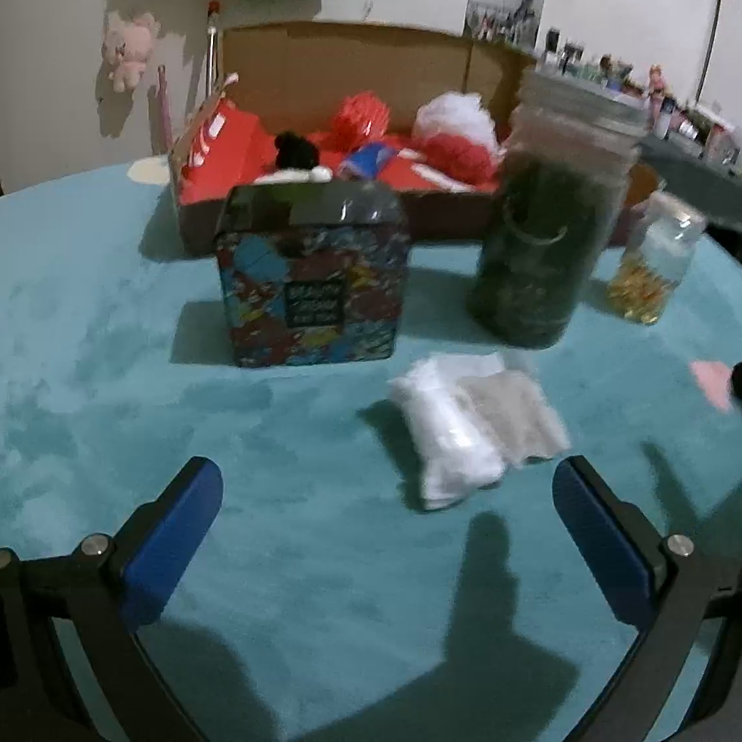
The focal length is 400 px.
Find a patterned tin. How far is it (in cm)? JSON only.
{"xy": [314, 273], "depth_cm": 13.6}
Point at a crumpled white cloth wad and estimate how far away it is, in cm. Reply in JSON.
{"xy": [474, 425], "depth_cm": 13.1}
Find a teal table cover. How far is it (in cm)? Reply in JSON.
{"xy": [58, 362], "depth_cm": 14.6}
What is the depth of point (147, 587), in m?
0.060
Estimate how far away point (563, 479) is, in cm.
10.1
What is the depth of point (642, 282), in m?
0.207
